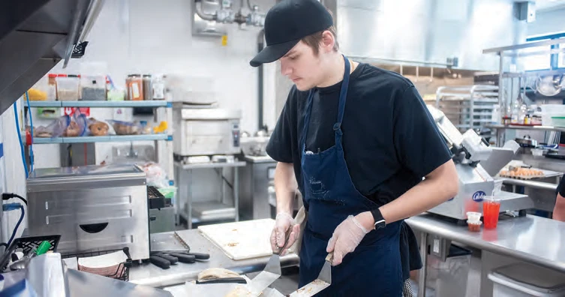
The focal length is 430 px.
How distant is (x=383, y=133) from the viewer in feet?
4.70

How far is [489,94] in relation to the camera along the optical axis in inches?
221

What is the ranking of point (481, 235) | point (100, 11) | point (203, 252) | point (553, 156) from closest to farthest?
point (100, 11) → point (203, 252) → point (481, 235) → point (553, 156)

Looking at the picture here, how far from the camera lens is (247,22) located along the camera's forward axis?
5527mm

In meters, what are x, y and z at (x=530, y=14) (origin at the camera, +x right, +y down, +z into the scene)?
(3.63, -1.96, 6.27)

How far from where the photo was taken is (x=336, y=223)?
4.93 ft

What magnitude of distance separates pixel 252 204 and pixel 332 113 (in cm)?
426

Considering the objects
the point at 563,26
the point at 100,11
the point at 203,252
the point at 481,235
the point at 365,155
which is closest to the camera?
the point at 100,11

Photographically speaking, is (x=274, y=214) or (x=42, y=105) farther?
(x=274, y=214)

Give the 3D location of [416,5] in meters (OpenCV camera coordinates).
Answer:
(1.67, -1.77, 5.30)

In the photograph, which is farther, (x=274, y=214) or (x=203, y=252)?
(x=274, y=214)

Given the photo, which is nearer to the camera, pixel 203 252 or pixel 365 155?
pixel 365 155

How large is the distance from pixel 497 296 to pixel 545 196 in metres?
2.56

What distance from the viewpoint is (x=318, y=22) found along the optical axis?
4.57 feet

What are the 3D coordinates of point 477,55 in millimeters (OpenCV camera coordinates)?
(2693, -1279, 5898)

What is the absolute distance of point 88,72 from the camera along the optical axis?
5.27 metres

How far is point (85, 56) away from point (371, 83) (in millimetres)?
4785

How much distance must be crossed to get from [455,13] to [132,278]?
5.50 m

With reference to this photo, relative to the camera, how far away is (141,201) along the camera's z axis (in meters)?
1.64

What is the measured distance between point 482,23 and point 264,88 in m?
3.18

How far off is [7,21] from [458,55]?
5.85m

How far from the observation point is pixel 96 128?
3451mm

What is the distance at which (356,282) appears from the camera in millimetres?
1481
